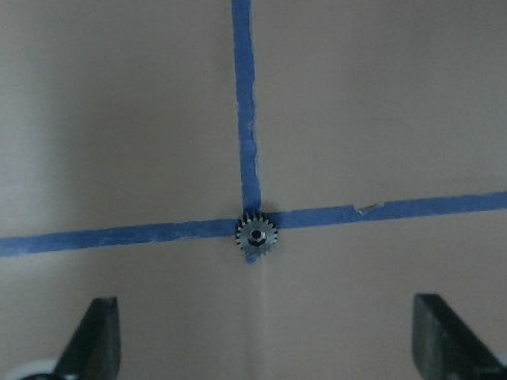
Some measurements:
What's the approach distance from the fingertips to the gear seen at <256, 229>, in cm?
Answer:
Only counting the approach direction, the gear seen at <256, 229> is forward of the fingertip plane by 9.4 centimeters.
